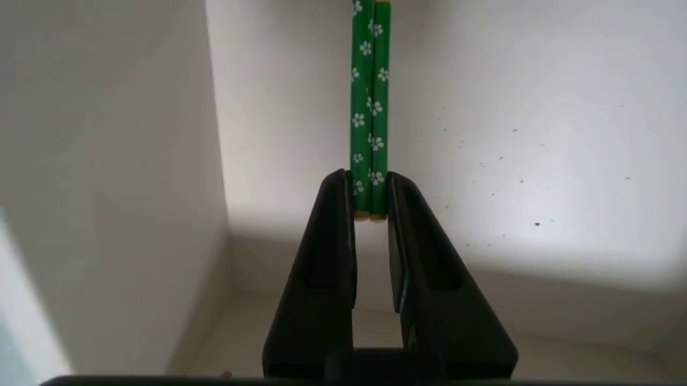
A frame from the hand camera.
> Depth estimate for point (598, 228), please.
About 0.223 m
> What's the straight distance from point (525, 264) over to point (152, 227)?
About 0.238 m
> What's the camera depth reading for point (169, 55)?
About 0.183 m
